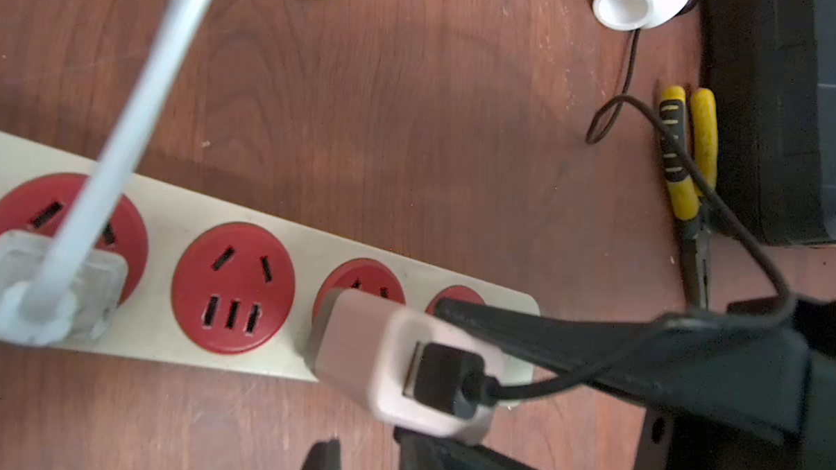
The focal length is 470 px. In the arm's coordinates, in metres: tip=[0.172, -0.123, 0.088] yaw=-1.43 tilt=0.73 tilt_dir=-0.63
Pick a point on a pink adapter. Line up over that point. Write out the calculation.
Pink adapter: pixel (368, 360)
Where the gripper would land: (283, 375)
Gap right in the picture ≈ 0.009 m
Gap up in the picture ≈ 0.012 m
Picture right, in the arm's axes = (cos(yaw), sin(yaw)) = (cos(-1.43), sin(-1.43)) = (0.140, -0.990)
Picture up, in the arm's axes = (-sin(yaw), cos(yaw)) = (0.990, 0.140)
Move = gap right * picture right + gap up * picture up = 0.009 * (0.140, -0.990) + 0.012 * (0.990, 0.140) = (0.013, -0.007) m
Target = tip + move = (0.172, -0.123) + (0.013, -0.007) = (0.185, -0.130) m
Distance to move = sqrt(0.013^2 + (-0.007)^2) = 0.015 m
Lined up before moving (within 0.02 m)? 0.015 < 0.02, so yes
